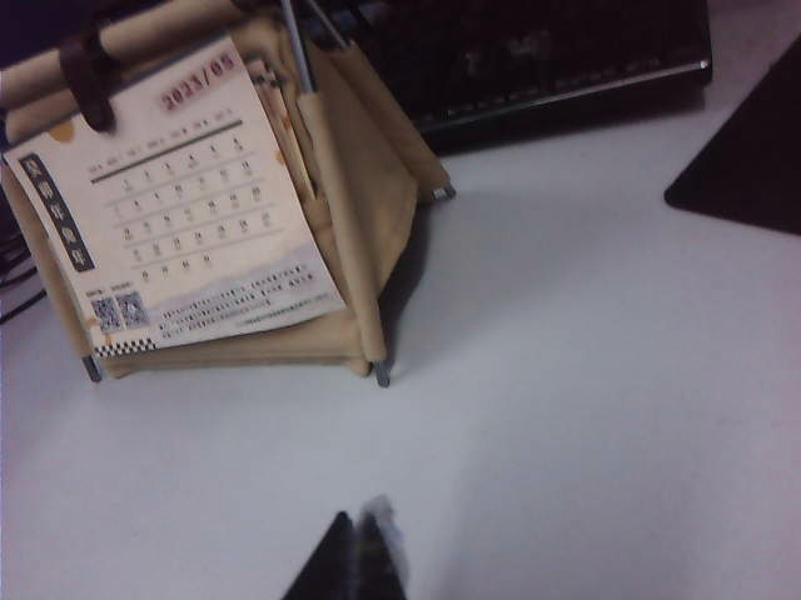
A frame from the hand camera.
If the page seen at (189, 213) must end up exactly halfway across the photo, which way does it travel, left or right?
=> Right.
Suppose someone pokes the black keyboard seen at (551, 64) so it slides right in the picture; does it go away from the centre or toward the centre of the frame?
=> Away from the centre.
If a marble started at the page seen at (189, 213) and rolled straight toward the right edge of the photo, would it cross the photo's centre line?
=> Yes.
